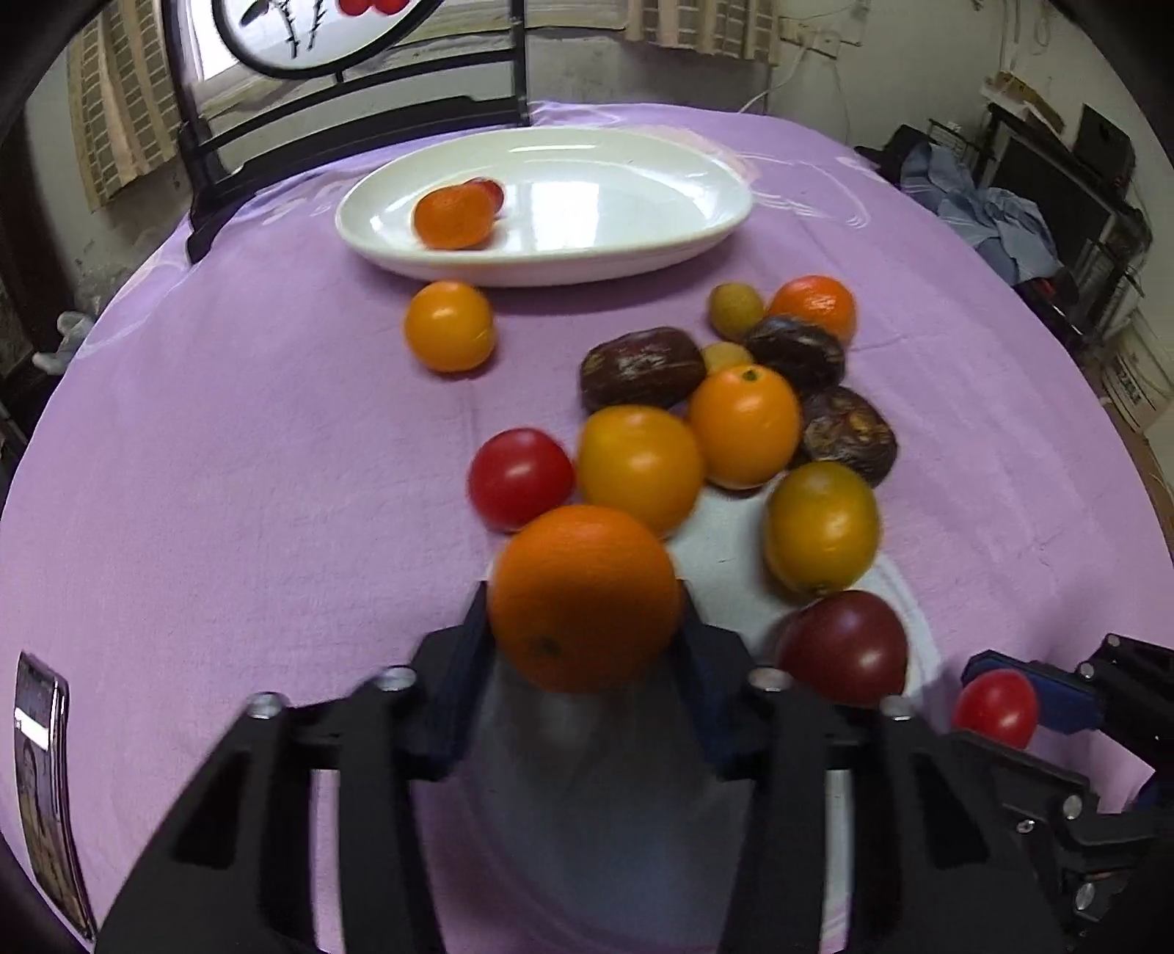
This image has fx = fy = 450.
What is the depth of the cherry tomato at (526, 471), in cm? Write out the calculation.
True size ≈ 3.0 cm
Endpoints: (473, 502), (563, 450)
Size in the image = sqrt((563 - 473)^2 + (502 - 450)^2) = 104 px
Distance from the camera = focal length * true size / size in the image = 450 * 3.0 / 104 = 13.0 cm
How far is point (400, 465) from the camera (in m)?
0.15
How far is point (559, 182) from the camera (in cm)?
27.4
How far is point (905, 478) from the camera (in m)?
0.15
